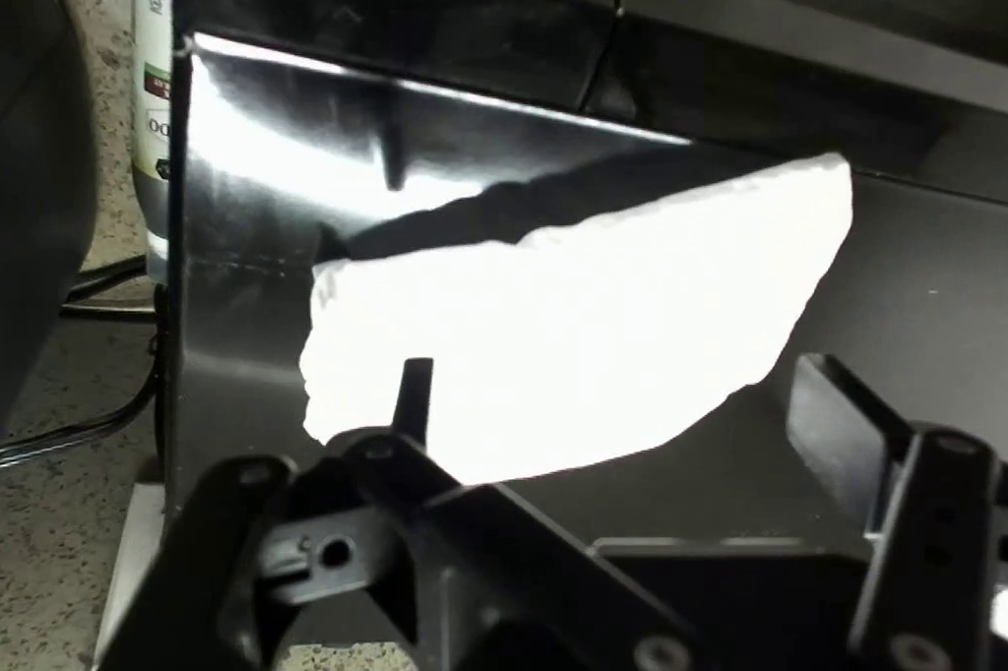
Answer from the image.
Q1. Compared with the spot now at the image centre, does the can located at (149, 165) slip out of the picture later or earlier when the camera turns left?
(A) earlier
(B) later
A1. (B)

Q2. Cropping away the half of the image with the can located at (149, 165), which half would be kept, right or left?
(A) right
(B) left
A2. (A)

